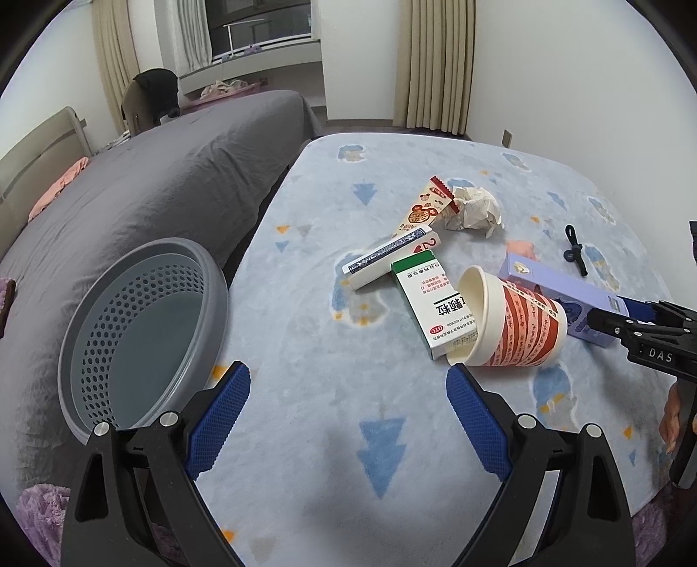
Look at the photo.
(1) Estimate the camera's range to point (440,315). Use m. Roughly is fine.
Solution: I'd say 0.18 meters.
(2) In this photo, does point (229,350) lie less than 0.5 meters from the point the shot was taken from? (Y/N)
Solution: Y
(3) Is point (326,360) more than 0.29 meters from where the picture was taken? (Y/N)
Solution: N
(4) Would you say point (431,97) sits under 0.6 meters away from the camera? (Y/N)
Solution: N
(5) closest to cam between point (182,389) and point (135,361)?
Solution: Looks like point (182,389).
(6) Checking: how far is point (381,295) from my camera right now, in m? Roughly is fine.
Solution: Roughly 0.23 meters from the viewpoint.
